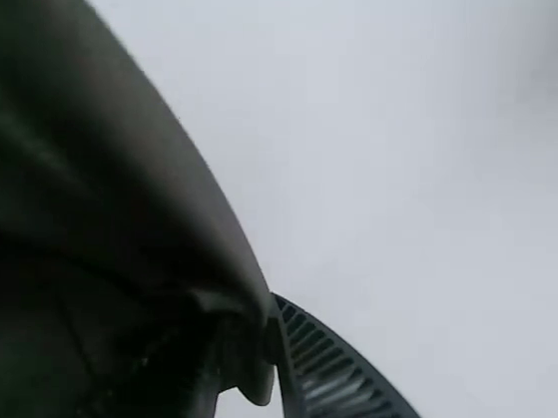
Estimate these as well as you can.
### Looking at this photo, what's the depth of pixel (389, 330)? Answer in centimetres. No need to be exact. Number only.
48

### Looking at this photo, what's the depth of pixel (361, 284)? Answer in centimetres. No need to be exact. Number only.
51

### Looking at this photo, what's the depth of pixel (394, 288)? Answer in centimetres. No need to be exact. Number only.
50

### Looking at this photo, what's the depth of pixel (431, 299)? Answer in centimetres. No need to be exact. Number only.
50

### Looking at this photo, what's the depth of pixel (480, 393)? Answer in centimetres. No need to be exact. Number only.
44

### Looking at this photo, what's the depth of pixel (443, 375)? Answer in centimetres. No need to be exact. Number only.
45

